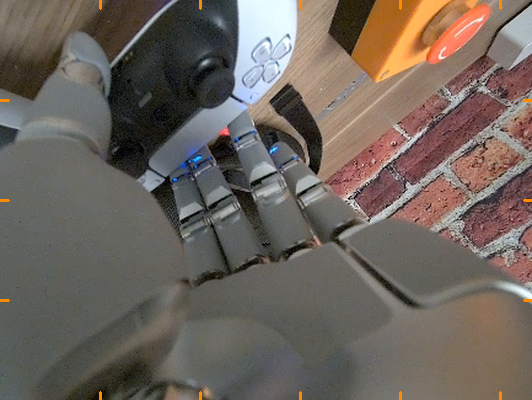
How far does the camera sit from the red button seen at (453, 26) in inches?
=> 7.9 in
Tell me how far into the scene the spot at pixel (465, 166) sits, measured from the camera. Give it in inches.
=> 22.2 in
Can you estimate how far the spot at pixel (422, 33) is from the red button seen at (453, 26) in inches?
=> 0.8 in
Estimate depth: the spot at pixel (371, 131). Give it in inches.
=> 21.5 in
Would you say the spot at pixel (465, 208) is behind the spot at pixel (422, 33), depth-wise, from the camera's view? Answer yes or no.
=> yes
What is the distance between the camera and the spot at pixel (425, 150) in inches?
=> 23.2 in
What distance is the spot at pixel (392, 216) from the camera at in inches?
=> 23.6 in
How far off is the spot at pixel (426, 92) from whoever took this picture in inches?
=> 21.8 in
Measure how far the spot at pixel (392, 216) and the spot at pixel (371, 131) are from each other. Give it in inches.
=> 6.5 in
